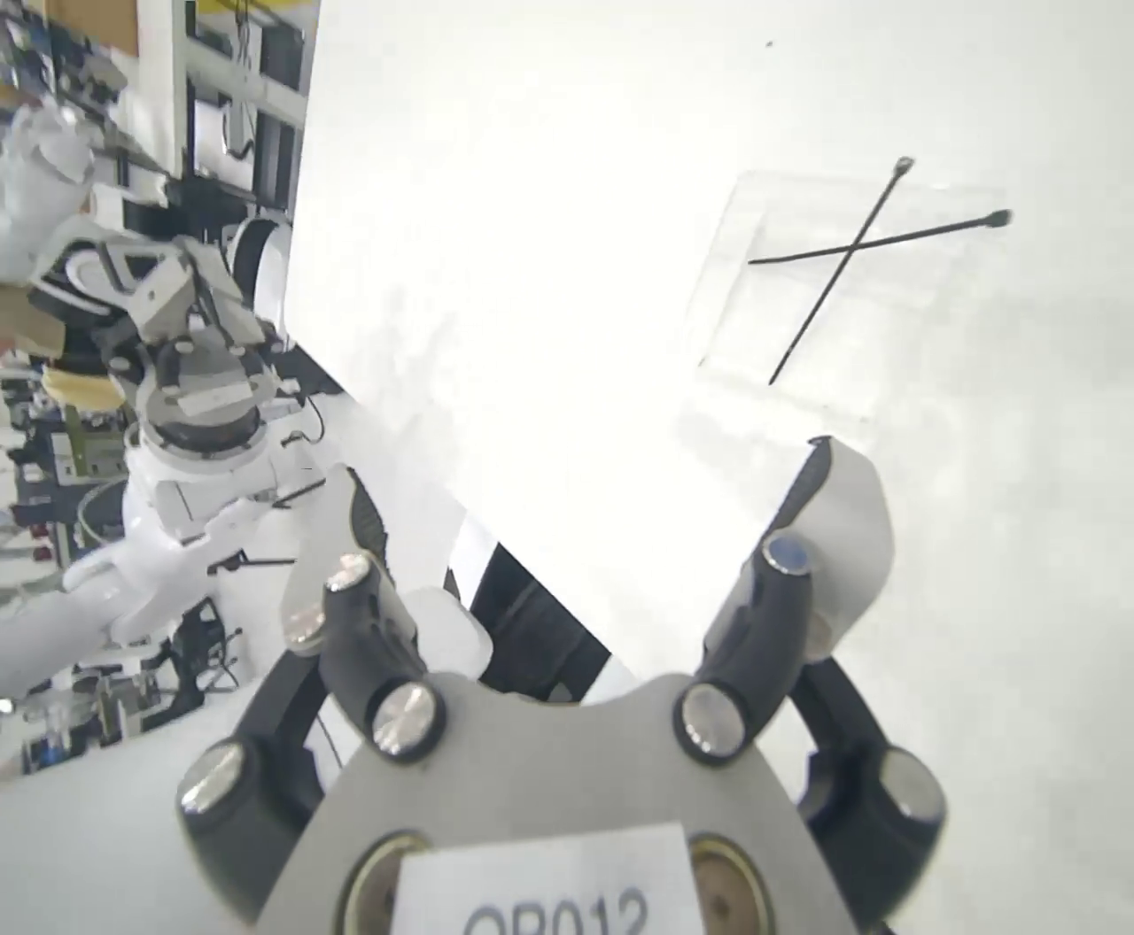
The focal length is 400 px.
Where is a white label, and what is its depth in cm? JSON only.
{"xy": [608, 881], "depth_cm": 4.3}
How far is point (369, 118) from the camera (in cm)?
40.0
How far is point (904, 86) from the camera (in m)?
0.172
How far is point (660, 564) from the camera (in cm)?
25.9
